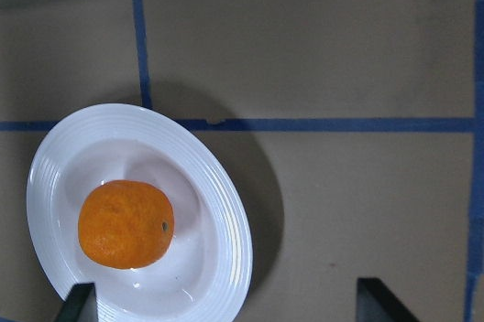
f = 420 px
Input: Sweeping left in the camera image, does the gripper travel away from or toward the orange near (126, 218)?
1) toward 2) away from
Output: 1) toward
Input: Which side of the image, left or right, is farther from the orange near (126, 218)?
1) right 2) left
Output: 1) right
